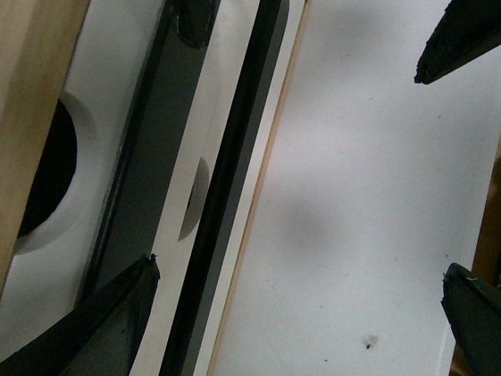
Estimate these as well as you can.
gripper axis vs the spot @ (236, 171): inside 5 centimeters? True or false? True
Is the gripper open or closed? It looks open.
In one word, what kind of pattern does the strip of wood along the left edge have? Grain
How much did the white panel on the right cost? I can't tell the panel's price from a photo.
